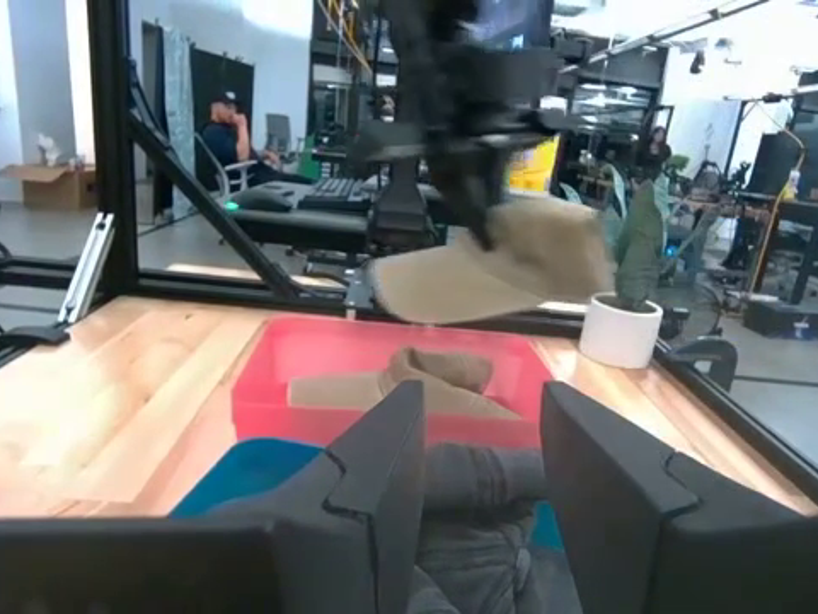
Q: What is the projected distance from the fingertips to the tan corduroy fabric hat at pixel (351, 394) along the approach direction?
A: 30.2 cm.
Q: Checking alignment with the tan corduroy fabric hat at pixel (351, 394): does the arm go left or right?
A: Left.
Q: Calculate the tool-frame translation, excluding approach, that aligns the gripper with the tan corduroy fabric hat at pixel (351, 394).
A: Left 8.0 cm; down 16.5 cm.
